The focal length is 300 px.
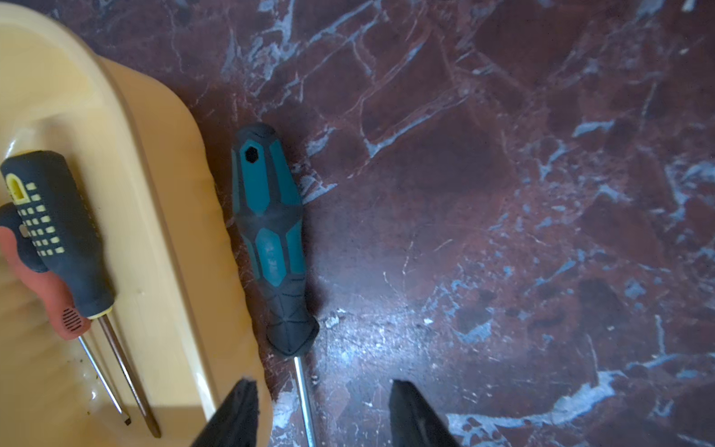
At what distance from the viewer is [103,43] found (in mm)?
147

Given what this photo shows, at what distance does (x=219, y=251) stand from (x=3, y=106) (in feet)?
0.462

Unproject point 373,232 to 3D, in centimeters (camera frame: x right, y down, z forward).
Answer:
(0.7, 0.4, 16.1)

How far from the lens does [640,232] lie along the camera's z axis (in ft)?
0.500

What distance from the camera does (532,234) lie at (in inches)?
6.13

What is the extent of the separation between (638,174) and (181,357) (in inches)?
10.21

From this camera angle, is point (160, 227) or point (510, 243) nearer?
point (160, 227)

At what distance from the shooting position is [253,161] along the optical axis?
0.429ft

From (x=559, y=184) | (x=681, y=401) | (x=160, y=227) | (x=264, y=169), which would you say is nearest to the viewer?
(x=160, y=227)

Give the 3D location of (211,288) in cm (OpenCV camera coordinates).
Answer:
(-6.7, 2.8, 13.1)

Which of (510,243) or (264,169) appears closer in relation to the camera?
(264,169)

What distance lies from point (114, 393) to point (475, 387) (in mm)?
240

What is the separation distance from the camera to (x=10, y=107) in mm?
143

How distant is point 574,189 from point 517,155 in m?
0.029

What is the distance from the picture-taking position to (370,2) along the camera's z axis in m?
0.136

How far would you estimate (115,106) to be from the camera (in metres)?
0.089

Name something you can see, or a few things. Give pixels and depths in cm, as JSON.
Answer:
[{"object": "teal screwdriver", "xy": [270, 237], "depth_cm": 13.5}, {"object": "storage box", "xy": [161, 158], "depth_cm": 11.0}]

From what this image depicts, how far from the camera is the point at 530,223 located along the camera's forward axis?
15.5 centimetres
